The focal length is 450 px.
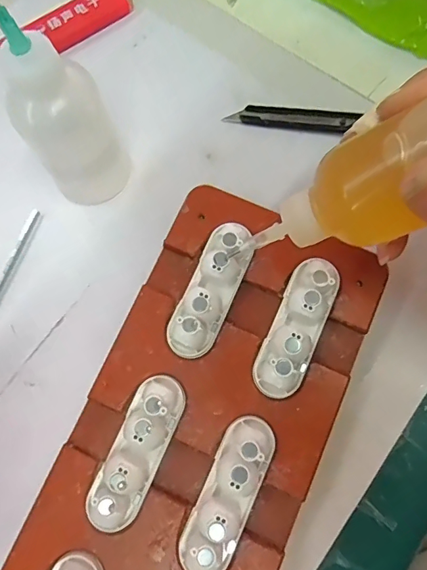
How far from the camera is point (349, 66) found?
247 millimetres

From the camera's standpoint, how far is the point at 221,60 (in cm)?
25.1

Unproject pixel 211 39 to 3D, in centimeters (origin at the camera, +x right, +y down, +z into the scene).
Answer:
(-0.1, -13.9, 25.5)

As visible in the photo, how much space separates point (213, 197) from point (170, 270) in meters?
0.04

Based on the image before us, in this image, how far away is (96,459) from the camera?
188mm

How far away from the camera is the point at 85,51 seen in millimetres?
250

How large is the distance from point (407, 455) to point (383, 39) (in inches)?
8.56

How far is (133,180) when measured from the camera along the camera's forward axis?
237 millimetres

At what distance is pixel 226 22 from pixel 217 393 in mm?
206

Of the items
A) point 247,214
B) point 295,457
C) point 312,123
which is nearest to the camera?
point 295,457

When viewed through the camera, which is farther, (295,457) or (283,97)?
(283,97)

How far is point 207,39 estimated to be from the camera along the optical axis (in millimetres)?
255

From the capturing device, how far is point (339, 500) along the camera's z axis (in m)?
0.20

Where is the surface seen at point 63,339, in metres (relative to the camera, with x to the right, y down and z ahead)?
(-0.072, 0.026, 0.215)

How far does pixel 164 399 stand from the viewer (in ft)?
0.59

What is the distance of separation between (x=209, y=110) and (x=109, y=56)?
6.6cm

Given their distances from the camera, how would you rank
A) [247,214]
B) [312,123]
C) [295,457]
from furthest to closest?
[312,123] > [247,214] > [295,457]

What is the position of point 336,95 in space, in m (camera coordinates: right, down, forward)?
(0.066, -0.101, 0.242)

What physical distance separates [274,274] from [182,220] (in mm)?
49

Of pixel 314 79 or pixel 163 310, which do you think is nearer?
pixel 163 310

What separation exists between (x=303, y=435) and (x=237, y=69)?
193 mm

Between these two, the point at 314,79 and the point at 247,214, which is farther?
the point at 314,79

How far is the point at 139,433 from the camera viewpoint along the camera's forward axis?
0.17 m
